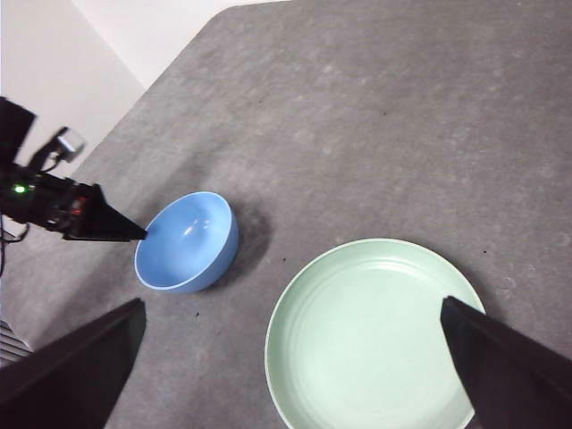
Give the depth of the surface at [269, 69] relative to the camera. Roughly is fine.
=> From where the picture was taken, the surface at [269, 69] is about 0.71 meters away.
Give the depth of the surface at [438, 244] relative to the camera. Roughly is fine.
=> From where the picture was taken, the surface at [438, 244] is about 0.40 meters away.
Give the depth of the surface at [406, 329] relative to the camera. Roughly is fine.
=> From where the picture was taken, the surface at [406, 329] is about 0.37 meters away.
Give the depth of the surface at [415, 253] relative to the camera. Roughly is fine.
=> From where the picture was taken, the surface at [415, 253] is about 0.38 meters away.
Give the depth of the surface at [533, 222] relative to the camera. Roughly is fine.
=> From where the picture was taken, the surface at [533, 222] is about 0.37 meters away.
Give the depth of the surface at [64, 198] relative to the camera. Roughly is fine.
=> From where the picture was taken, the surface at [64, 198] is about 0.43 meters away.
